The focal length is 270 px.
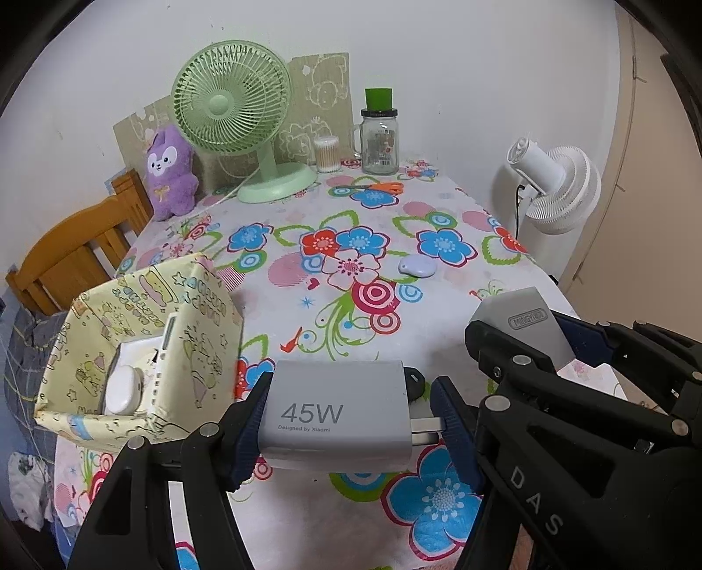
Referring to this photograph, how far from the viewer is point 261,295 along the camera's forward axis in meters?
0.30

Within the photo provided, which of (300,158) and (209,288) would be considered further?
(300,158)

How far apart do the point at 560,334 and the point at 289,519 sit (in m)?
0.21

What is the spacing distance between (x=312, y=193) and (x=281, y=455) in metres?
0.47

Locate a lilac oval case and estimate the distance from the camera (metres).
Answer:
(417, 265), 0.299 metres

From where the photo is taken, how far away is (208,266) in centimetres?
20.3

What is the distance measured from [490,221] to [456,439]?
40.0 cm

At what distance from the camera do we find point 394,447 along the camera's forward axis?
0.276 feet

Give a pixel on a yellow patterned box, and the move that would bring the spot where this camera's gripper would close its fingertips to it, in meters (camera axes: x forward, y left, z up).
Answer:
[132,347], offset (0.114, 0.269, -0.014)

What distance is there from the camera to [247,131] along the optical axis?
1.112 ft

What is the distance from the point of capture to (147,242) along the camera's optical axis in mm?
437

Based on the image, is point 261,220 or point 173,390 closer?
point 173,390

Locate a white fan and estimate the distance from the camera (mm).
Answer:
[557,184], 509 mm

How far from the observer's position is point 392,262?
32.1 cm

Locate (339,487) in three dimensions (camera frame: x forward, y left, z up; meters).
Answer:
(0.165, 0.010, -0.131)

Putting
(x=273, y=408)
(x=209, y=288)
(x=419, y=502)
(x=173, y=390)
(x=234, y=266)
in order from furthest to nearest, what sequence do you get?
(x=234, y=266) → (x=209, y=288) → (x=419, y=502) → (x=173, y=390) → (x=273, y=408)

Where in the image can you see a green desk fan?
(237,110)

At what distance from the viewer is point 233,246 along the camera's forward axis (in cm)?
37.5

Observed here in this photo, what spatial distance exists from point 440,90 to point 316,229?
0.51 meters

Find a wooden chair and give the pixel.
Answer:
[75, 250]

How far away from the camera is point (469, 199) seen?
1.409ft

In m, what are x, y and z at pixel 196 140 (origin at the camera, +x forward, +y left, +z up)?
(0.342, 0.271, 0.287)
